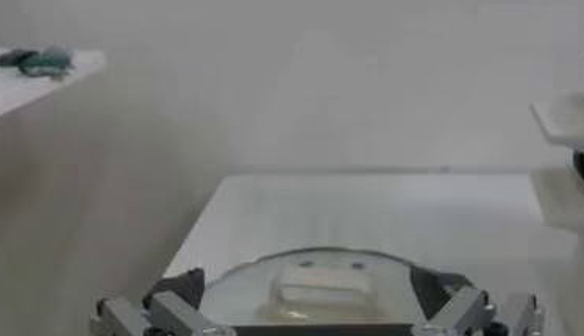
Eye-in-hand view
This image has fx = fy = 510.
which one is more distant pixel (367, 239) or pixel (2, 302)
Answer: Pixel (2, 302)
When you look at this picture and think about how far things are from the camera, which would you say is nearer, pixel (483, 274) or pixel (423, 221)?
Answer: Pixel (483, 274)
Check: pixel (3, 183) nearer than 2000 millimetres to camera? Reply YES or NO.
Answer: YES
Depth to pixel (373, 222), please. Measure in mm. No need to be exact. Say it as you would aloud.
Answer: Six hundred seventeen millimetres
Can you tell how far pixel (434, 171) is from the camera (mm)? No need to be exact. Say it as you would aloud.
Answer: Seven hundred thirty-eight millimetres
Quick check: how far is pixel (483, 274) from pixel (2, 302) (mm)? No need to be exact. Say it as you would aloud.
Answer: Eight hundred sixty-seven millimetres
